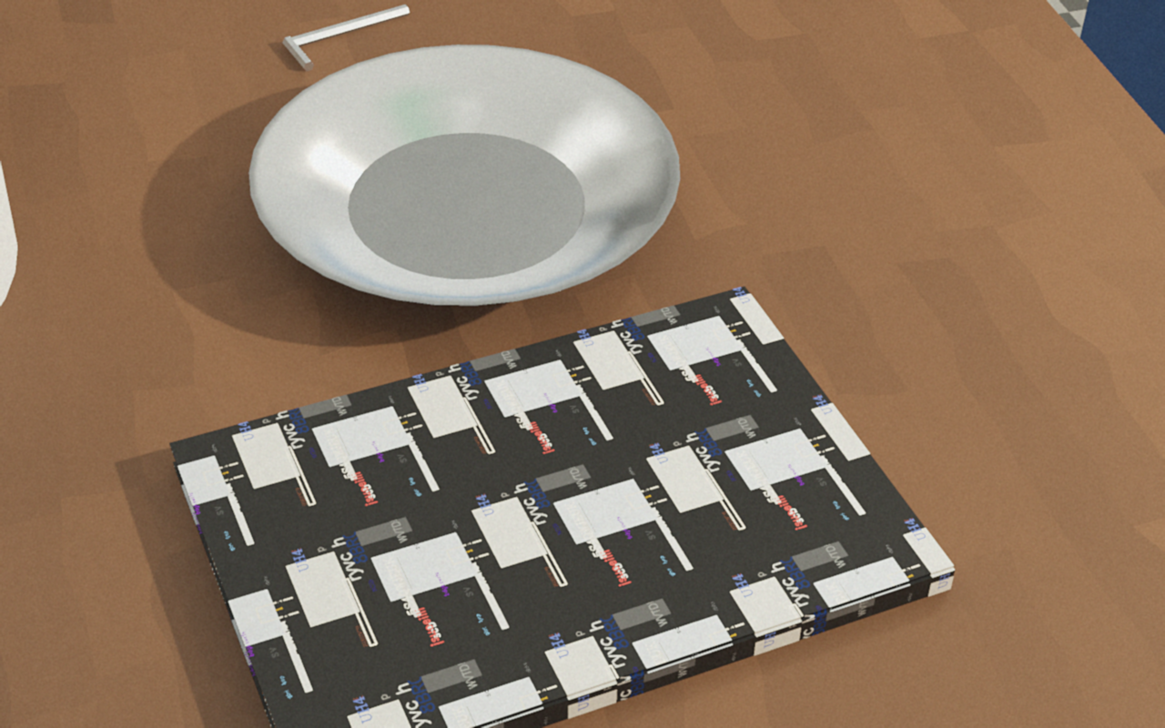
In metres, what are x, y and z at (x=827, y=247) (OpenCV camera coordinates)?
(0.090, -0.042, 0.687)

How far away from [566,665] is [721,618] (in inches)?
1.90

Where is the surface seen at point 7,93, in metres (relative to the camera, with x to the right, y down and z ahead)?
(-0.229, -0.108, 0.748)

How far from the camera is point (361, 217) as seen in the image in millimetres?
689

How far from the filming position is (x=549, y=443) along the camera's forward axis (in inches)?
23.51

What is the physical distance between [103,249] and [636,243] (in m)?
0.19

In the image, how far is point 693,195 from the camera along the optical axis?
70.9 cm

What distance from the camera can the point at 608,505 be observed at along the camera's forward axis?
578 millimetres

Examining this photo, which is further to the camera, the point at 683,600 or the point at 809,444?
the point at 809,444

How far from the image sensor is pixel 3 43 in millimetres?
774

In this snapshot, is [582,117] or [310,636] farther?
[582,117]

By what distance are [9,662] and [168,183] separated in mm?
227

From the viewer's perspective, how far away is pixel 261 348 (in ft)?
2.10

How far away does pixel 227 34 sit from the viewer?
2.567ft

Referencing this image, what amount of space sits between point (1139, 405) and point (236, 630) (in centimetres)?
30.5

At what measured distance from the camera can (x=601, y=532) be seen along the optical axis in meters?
0.57

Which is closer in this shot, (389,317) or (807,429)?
(807,429)

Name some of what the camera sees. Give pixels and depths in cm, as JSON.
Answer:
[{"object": "plate", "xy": [464, 175], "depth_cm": 70.8}]
